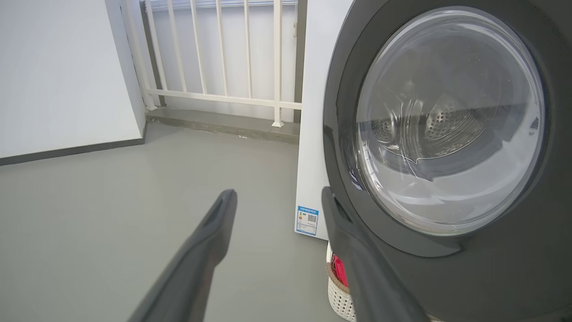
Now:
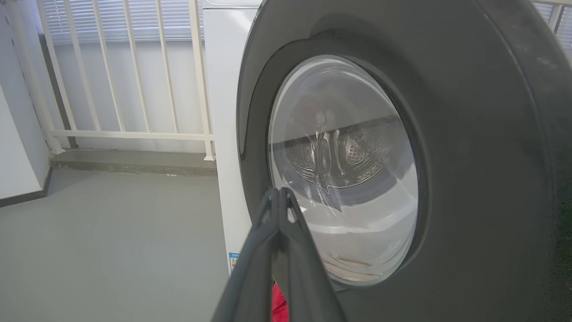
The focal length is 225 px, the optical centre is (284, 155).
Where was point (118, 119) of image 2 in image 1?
[202, 82]
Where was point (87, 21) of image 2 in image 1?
out of view
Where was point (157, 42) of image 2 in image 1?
[241, 7]
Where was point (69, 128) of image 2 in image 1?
[160, 88]
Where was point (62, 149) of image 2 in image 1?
[155, 106]
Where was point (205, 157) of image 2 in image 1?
[273, 123]
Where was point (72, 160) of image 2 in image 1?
[163, 116]
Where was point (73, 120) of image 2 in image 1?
[165, 81]
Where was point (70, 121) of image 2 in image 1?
[162, 82]
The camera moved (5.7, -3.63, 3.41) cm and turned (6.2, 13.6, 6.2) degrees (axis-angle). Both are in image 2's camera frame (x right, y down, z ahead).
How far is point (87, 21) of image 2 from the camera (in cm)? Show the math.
Match in image 1: out of view, so can't triangulate
Depth ≈ 110.8 cm
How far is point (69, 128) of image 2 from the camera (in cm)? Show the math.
Match in image 1: (160, 88)
Lens distortion: too large to triangulate
Depth ≈ 136.1 cm
